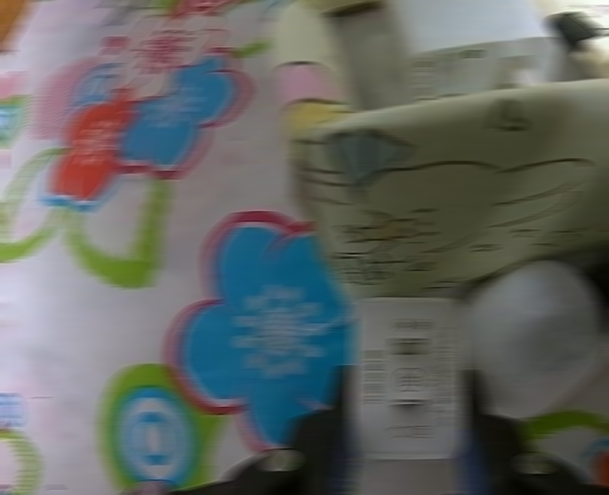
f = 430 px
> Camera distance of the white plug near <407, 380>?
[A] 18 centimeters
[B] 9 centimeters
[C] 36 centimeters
B
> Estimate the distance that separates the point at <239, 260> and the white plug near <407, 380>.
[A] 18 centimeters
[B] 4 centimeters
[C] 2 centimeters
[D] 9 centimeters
D
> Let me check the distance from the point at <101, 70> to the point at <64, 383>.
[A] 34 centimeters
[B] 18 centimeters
B
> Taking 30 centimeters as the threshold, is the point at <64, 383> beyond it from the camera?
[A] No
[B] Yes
A
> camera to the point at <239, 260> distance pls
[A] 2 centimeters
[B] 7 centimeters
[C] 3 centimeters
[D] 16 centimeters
D
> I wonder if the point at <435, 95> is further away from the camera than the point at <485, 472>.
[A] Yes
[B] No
A
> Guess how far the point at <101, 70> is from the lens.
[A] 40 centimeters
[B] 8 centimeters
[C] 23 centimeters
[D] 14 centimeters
C
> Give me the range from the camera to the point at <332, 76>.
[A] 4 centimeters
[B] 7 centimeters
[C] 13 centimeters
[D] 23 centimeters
B
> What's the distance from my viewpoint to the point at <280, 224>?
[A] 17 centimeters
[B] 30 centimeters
A
